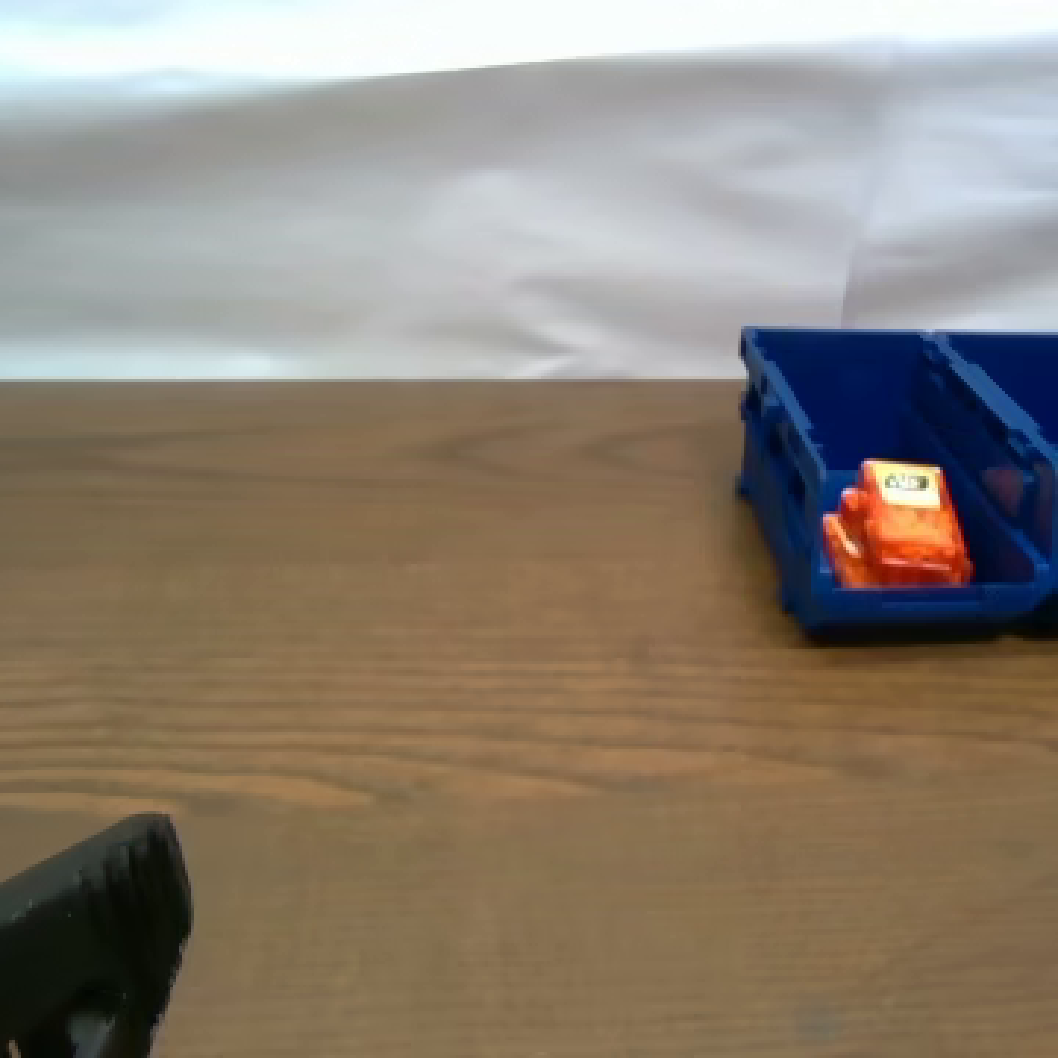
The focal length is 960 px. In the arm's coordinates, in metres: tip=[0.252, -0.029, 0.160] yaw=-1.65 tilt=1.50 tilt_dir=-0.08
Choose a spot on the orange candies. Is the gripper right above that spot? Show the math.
Orange candies: at (897, 524)
Going straight down, the gripper lands: below the picture
Error right in the picture ~ 0.101 m
Error up in the picture ~ 0.285 m
Picture right, in the arm's axes = (cos(yaw), sin(yaw)) = (cos(-1.65), sin(-1.65)) = (-0.079, -0.997)
Picture up, in the arm's axes = (-sin(yaw), cos(yaw)) = (0.997, -0.079)
Move = error right * picture right + error up * picture up = 0.101 * (-0.079, -0.997) + 0.285 * (0.997, -0.079) = (0.276, -0.123) m
Goal = tip + move = (0.252, -0.029) + (0.276, -0.123) = (0.528, -0.152) m
Length of the move = sqrt(0.276**2 + (-0.123)**2) = 0.302 m
Lined up (within 0.02 m)? 0.302 >= 0.02, so no
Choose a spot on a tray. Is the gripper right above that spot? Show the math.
Tray: at (800, 501)
Going straight down, the gripper lands: below the picture
Error right in the picture ~ 0.059 m
Error up in the picture ~ 0.288 m
Picture right, in the arm's axes = (cos(yaw), sin(yaw)) = (cos(-1.65), sin(-1.65)) = (-0.079, -0.997)
Picture up, in the arm's axes = (-sin(yaw), cos(yaw)) = (0.997, -0.079)
Move = error right * picture right + error up * picture up = 0.059 * (-0.079, -0.997) + 0.288 * (0.997, -0.079) = (0.282, -0.082) m
Goal = tip + move = (0.252, -0.029) + (0.282, -0.082) = (0.534, -0.111) m
Length of the move = sqrt(0.282**2 + (-0.082)**2) = 0.294 m
Lined up (within 0.02 m)? 0.294 >= 0.02, so no
